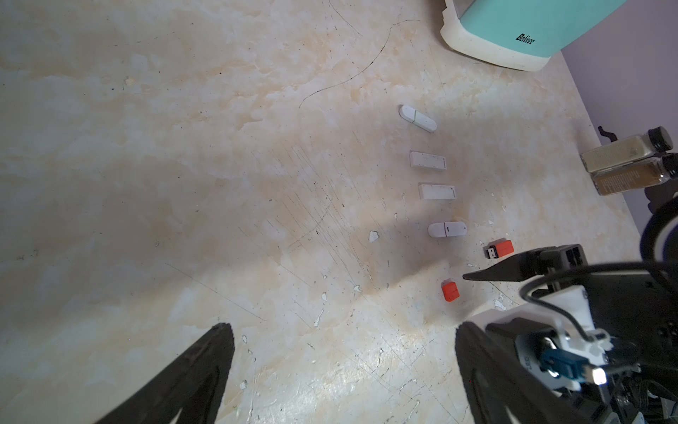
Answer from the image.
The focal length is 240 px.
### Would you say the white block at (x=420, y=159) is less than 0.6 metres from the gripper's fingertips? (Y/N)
Y

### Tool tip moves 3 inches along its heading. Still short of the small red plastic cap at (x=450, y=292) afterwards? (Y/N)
Y

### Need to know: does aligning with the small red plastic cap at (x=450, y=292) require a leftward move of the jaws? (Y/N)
N

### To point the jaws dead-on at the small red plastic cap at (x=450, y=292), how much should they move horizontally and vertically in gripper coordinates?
0.129 metres to the right, then 0.126 metres down

